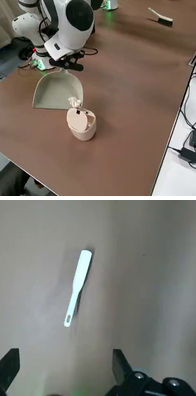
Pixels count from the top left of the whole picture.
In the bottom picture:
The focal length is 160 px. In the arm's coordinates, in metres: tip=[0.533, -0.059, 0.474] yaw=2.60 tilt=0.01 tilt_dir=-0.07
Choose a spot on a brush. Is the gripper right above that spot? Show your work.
Brush: pixel (78, 284)
Spot straight below the gripper: (76, 299)
Gap right in the picture ≈ 0.008 m
Gap up in the picture ≈ 0.053 m
Picture right, in the arm's axes = (cos(yaw), sin(yaw)) = (cos(2.60), sin(2.60)) = (-0.857, 0.516)
Picture up, in the arm's axes = (-sin(yaw), cos(yaw)) = (-0.516, -0.857)
Move = gap right × picture right + gap up × picture up = 0.008 × (-0.857, 0.516) + 0.053 × (-0.516, -0.857) = (-0.034, -0.041) m
New position = tip + move = (0.533, -0.059) + (-0.034, -0.041) = (0.499, -0.100) m
Length of the move = √((-0.034)² + (-0.041)²) = 0.053 m
Lined up (within 0.02 m)? 0.053 ≥ 0.02, so no
